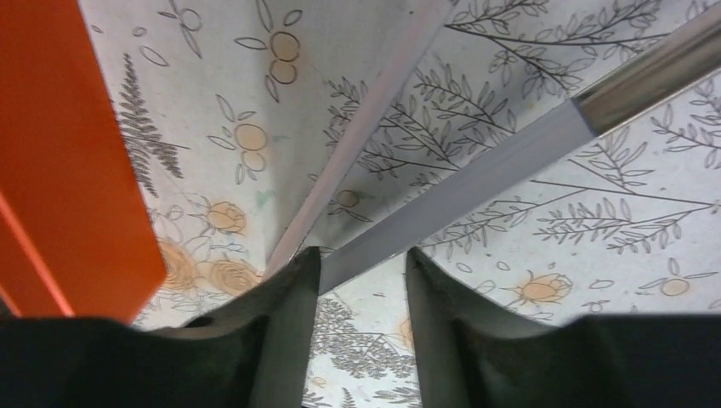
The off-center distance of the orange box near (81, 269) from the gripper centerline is 0.105 metres left.
